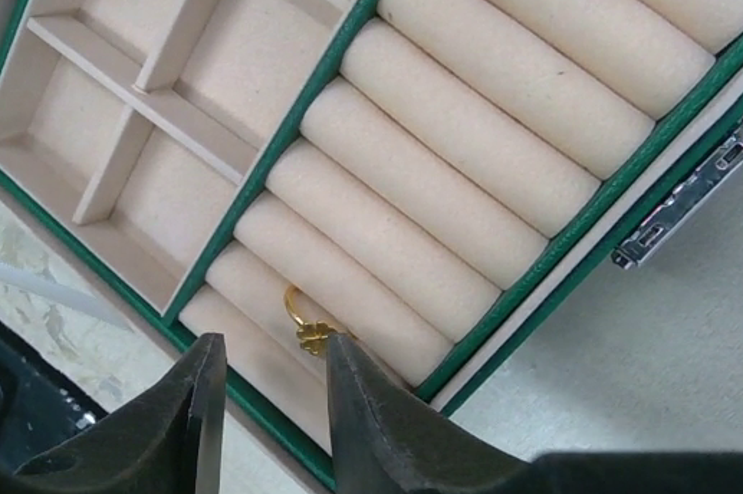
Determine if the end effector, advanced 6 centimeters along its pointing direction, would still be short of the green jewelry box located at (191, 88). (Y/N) Y
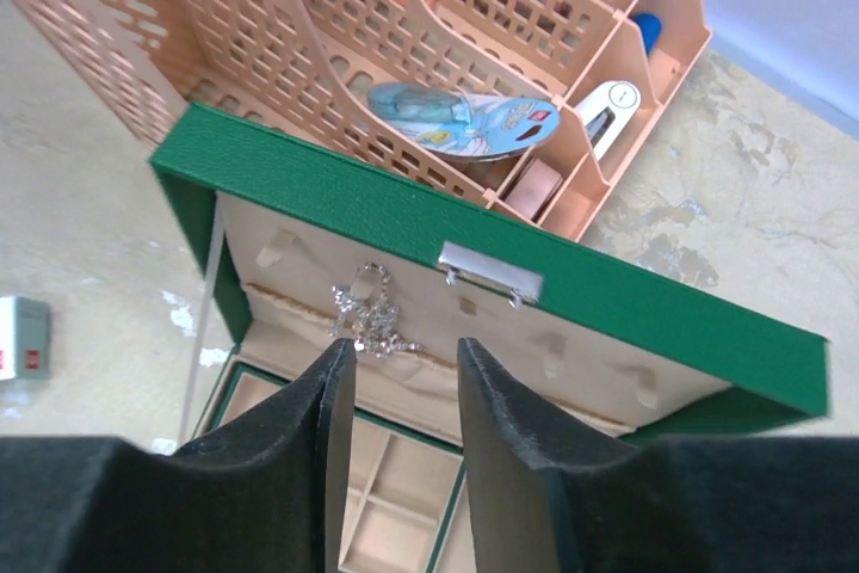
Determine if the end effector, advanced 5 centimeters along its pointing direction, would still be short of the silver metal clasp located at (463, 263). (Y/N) N
